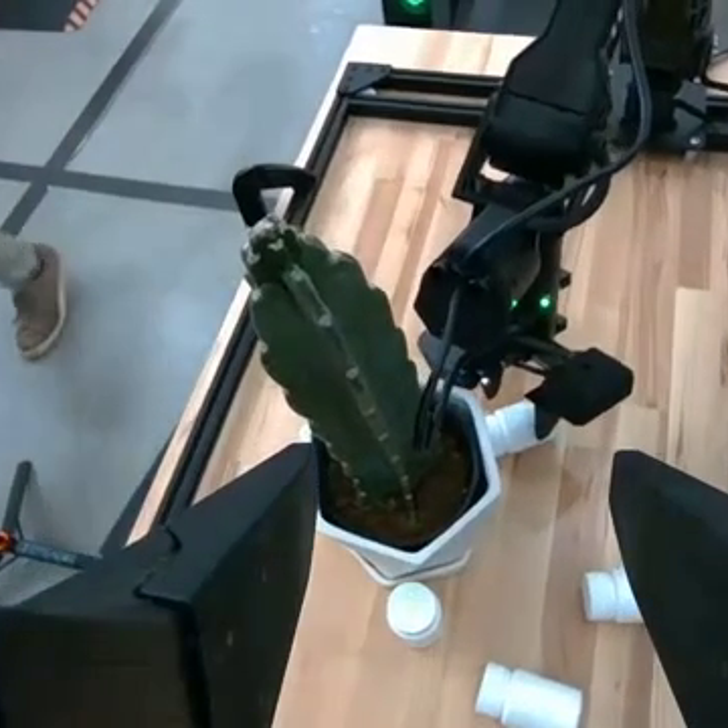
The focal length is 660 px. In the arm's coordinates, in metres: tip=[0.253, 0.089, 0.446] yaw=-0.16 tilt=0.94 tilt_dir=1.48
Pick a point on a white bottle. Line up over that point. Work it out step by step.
White bottle: pixel (520, 698)
Spot straight below the gripper: below the picture
Error right in the picture ≈ 0.020 m
Error up in the picture ≈ 0.017 m
Picture right, in the arm's axes = (cos(yaw), sin(yaw)) = (cos(-0.16), sin(-0.16)) = (0.987, -0.159)
Picture up, in the arm's axes = (-sin(yaw), cos(yaw)) = (0.159, 0.987)
Move = error right × picture right + error up × picture up = 0.020 × (0.987, -0.159) + 0.017 × (0.159, 0.987) = (0.022, 0.014) m
Target = tip + move = (0.253, 0.089) + (0.022, 0.014) = (0.275, 0.103) m
Length of the move = √(0.022² + 0.014²) = 0.026 m
Lined up to begin with (within 0.02 m)? 0.026 ≥ 0.02, so no
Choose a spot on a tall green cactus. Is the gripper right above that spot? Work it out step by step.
Tall green cactus: pixel (336, 356)
Spot straight below the gripper: below the picture
Error right in the picture ≈ -0.061 m
Error up in the picture ≈ 0.130 m
Picture right, in the arm's axes = (cos(yaw), sin(yaw)) = (cos(-0.16), sin(-0.16)) = (0.987, -0.159)
Picture up, in the arm's axes = (-sin(yaw), cos(yaw)) = (0.159, 0.987)
Move = error right × picture right + error up × picture up = -0.061 × (0.987, -0.159) + 0.130 × (0.159, 0.987) = (-0.040, 0.138) m
Target = tip + move = (0.253, 0.089) + (-0.040, 0.138) = (0.213, 0.227) m
Length of the move = √((-0.040)² + 0.138²) = 0.144 m
Lined up (within 0.02 m)? 0.144 ≥ 0.02, so no
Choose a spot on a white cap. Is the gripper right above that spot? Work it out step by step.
White cap: pixel (413, 599)
Spot straight below the gripper: below the picture
Error right in the picture ≈ -0.051 m
Error up in the picture ≈ 0.078 m
Picture right, in the arm's axes = (cos(yaw), sin(yaw)) = (cos(-0.16), sin(-0.16)) = (0.987, -0.159)
Picture up, in the arm's axes = (-sin(yaw), cos(yaw)) = (0.159, 0.987)
Move = error right × picture right + error up × picture up = -0.051 × (0.987, -0.159) + 0.078 × (0.159, 0.987) = (-0.038, 0.085) m
Target = tip + move = (0.253, 0.089) + (-0.038, 0.085) = (0.215, 0.174) m
Length of the move = √((-0.038)² + 0.085²) = 0.093 m
Lined up (within 0.02 m)? 0.093 ≥ 0.02, so no
